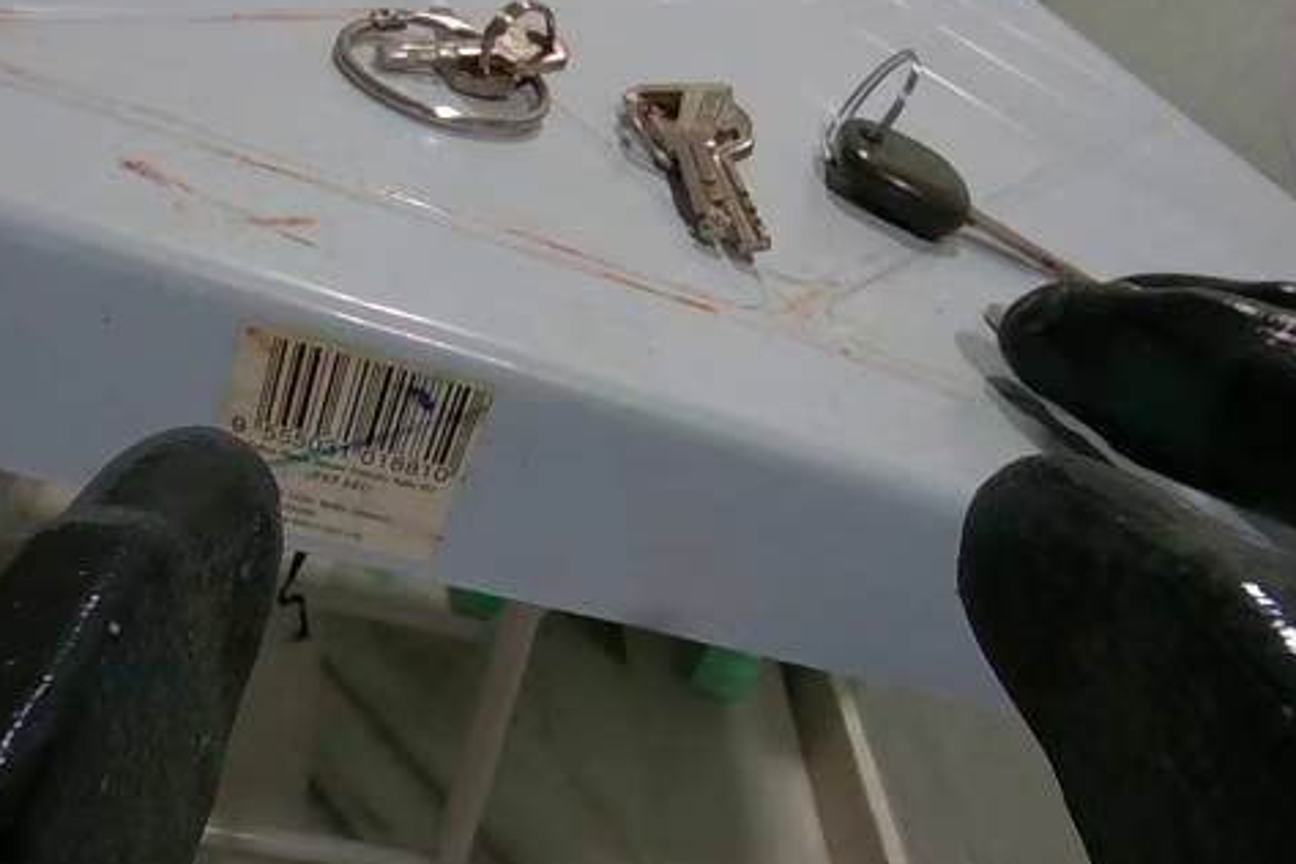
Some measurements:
Would a 0.02 m slot accommodate the barcode sticker widthwise?
(a) Yes (b) No
b
Of the barcode sticker and the key @ (693, 127), which is a longer way from the camera?
(a) the key (b) the barcode sticker
a
